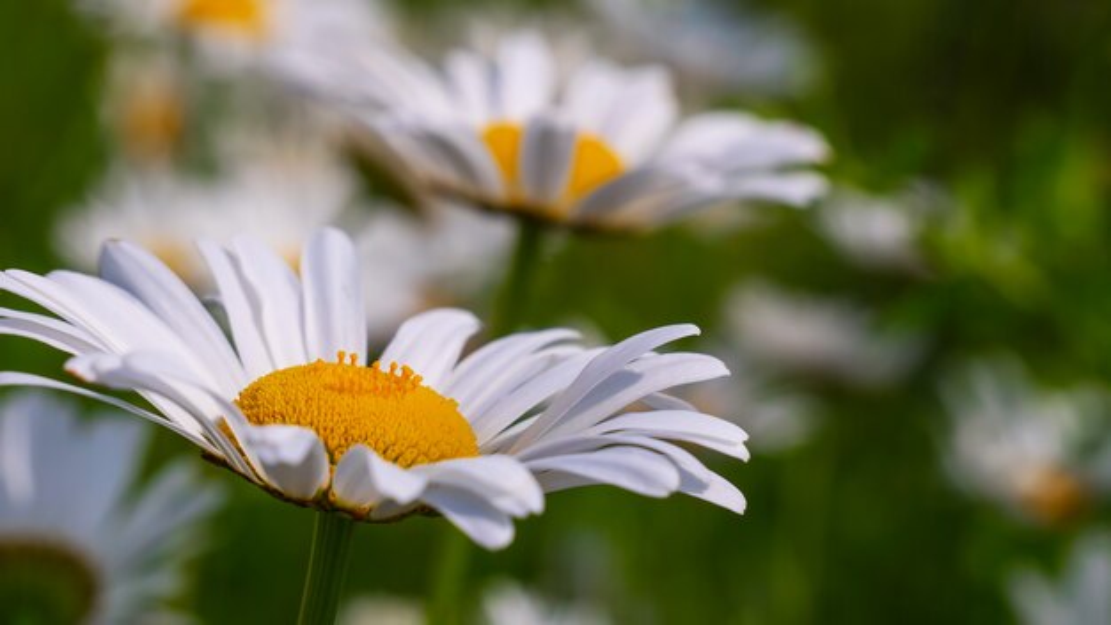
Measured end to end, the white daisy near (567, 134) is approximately 5.3 cm.
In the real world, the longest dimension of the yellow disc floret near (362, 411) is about 1.6 cm.
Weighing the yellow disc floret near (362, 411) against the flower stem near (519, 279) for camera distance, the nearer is the yellow disc floret.
